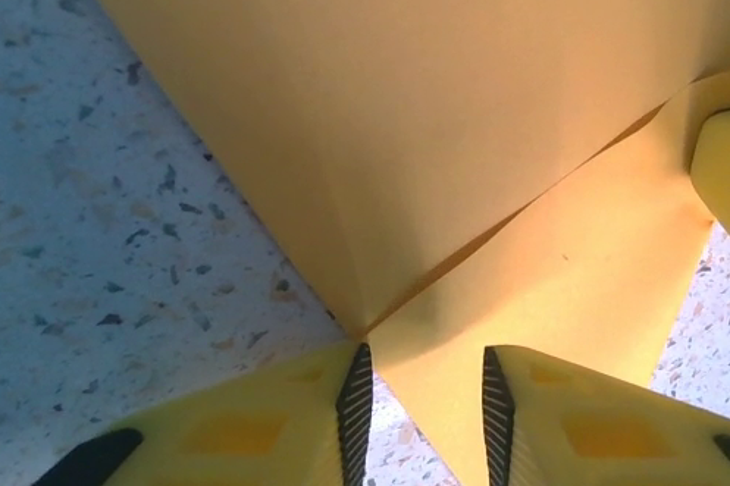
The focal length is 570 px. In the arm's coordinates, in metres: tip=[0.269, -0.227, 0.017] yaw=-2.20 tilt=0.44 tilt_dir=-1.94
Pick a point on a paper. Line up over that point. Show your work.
Paper: pixel (463, 31)
Where the gripper would land: (408, 345)
Offset right in the image: about 0.009 m
Offset up in the image: about 0.054 m
Image right, in the arm's axes = (cos(yaw), sin(yaw)) = (cos(-2.20), sin(-2.20)) = (-0.589, -0.808)
Image up, in the arm's axes = (-sin(yaw), cos(yaw)) = (0.808, -0.589)
Move = offset right * image right + offset up * image up = 0.009 * (-0.589, -0.808) + 0.054 * (0.808, -0.589) = (0.038, -0.039) m
Goal = tip + move = (0.269, -0.227) + (0.038, -0.039) = (0.307, -0.266) m
Distance to move = sqrt(0.038^2 + (-0.039)^2) = 0.054 m
Already lined up (within 0.02 m)? 0.054 >= 0.02, so no
